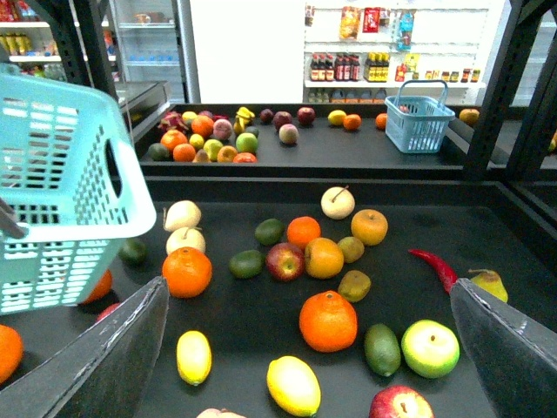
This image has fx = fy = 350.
distance camera the black shelf at column 253, row 323
[A] 62.9 centimeters [B] 90.5 centimeters [C] 43.6 centimeters
Answer: [A]
How far is the lemon at column 295, row 385 from where the picture was taken?
[A] 48.8 centimeters [B] 103.9 centimeters
Answer: [A]
which is deeper the smaller yellow oval fruit at column 193, row 355 or the red chili at column 443, row 268
[A] the smaller yellow oval fruit [B] the red chili
Answer: [B]
Please report how much more distance separates the camera from point column 427, row 277 than from point column 280, row 393.
[A] 22.9 centimeters [B] 73.7 centimeters [C] 41.1 centimeters
Answer: [A]
